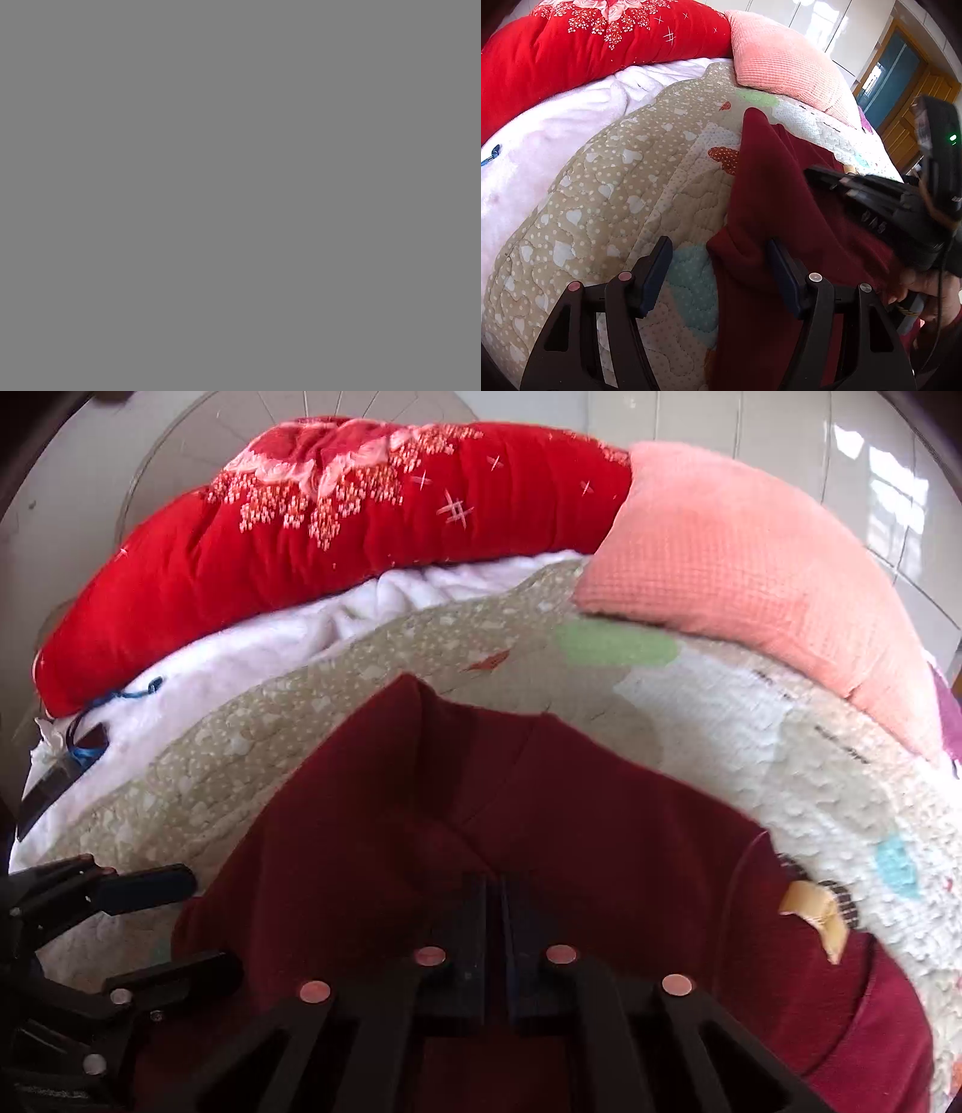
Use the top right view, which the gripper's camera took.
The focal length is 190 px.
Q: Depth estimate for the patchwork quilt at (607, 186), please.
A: 12.4 cm
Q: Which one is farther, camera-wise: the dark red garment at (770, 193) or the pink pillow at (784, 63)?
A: the pink pillow
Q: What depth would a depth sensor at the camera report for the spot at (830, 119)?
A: 39.1 cm
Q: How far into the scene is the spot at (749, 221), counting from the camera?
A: 12.3 cm
